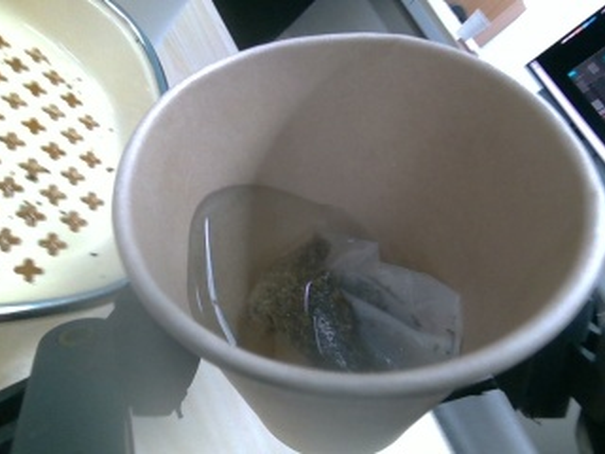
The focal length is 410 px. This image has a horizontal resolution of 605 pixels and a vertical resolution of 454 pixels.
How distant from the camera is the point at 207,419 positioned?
240mm

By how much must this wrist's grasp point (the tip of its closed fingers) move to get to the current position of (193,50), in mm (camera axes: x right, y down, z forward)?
(-124, -198, 328)

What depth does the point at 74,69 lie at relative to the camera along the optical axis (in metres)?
0.166

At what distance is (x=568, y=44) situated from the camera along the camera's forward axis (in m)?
1.652

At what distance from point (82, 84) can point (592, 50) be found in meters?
1.998

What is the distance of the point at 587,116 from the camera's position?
5.425 feet

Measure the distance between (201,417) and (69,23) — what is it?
0.210 metres

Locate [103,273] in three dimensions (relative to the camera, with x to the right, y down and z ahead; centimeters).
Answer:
(-6.3, 1.5, 12.9)

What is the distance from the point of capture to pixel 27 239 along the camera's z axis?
0.398ft

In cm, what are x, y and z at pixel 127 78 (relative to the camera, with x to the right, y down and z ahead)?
(-7.2, -6.1, 16.6)

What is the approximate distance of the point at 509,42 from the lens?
1.686 meters

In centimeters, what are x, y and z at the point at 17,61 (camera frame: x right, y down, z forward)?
(-10.7, -6.2, 15.1)

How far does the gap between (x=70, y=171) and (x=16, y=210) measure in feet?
0.084

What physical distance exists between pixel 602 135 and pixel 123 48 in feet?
6.424

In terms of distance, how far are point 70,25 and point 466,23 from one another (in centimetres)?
157.7

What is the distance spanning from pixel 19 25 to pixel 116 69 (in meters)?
0.038

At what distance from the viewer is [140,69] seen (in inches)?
6.49

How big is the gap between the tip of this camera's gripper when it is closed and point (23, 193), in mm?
97

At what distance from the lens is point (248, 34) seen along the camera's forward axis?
1323 mm

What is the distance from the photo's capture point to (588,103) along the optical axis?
1.649 meters

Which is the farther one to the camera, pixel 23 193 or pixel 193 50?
pixel 193 50
